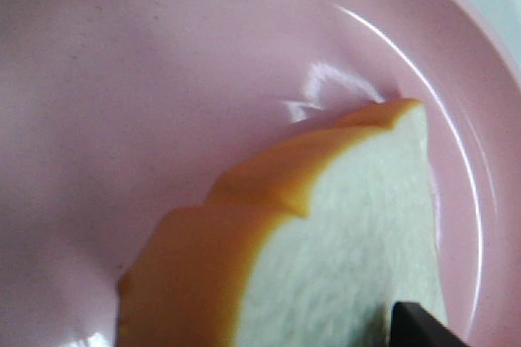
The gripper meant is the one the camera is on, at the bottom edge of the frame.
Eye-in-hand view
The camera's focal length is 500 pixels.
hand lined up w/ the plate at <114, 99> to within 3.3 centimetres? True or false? False
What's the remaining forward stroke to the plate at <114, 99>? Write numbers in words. Four centimetres
